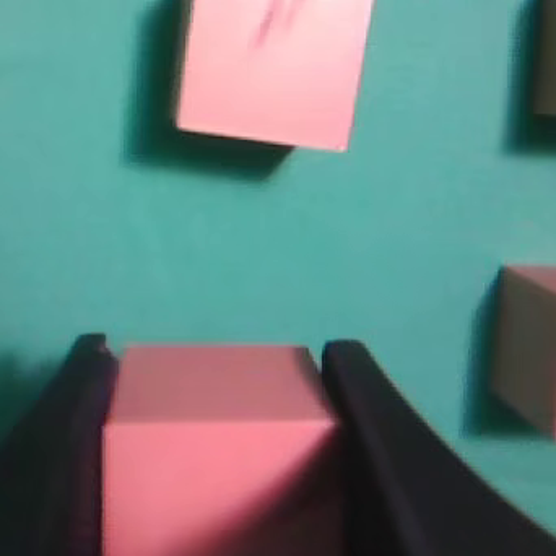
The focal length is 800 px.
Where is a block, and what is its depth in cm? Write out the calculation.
Position in the image: (277, 30)
Opposite edges: (186, 37), (361, 66)
Span in the image = sqrt((361 - 186)^2 + (66 - 37)^2) = 177 px
True span: about 2.9 cm
Depth = focal length * true span / span in the image = 800 * 2.9 / 177 = 13.1 cm
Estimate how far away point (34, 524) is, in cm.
7.3
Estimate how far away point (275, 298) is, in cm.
16.9
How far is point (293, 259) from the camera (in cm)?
16.8
